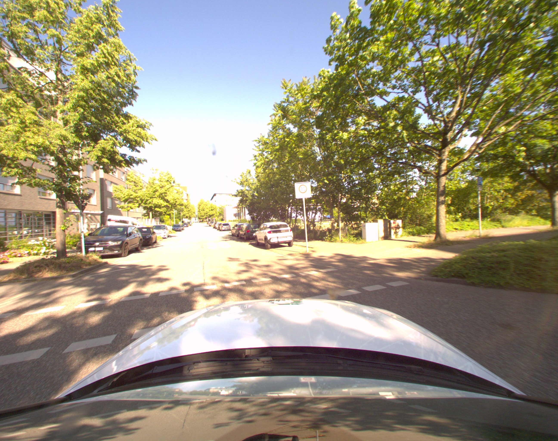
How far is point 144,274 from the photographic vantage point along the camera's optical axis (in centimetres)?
663

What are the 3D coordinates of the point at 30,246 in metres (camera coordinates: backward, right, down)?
(-11.06, -13.40, 1.42)

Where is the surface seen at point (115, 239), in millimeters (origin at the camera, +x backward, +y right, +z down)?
(-10357, -8301, 991)

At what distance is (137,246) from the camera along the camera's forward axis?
12.8 metres

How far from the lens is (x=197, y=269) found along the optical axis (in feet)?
23.3

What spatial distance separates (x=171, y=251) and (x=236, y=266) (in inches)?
281

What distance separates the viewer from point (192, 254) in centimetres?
1073

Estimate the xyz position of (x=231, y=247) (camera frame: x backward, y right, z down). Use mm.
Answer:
(-13352, -3283, 1766)

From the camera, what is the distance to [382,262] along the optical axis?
6821 millimetres

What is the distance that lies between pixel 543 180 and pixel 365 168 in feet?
43.3

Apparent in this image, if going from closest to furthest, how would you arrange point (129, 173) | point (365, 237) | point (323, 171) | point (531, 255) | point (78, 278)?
point (531, 255), point (78, 278), point (365, 237), point (323, 171), point (129, 173)

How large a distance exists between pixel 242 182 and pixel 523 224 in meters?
28.1

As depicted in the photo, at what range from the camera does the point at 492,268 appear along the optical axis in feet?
15.7

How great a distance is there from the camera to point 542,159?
13006 millimetres

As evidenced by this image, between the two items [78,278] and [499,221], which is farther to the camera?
[499,221]

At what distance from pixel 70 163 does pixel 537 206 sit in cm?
3403

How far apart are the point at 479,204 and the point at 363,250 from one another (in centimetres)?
1772

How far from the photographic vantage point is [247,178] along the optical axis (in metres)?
31.1

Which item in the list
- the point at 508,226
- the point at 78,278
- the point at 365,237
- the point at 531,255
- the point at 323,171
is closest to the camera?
the point at 531,255

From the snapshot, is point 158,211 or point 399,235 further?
point 158,211

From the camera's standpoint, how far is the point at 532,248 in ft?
15.7

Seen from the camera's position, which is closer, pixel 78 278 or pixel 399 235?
pixel 78 278

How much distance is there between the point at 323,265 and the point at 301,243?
603cm
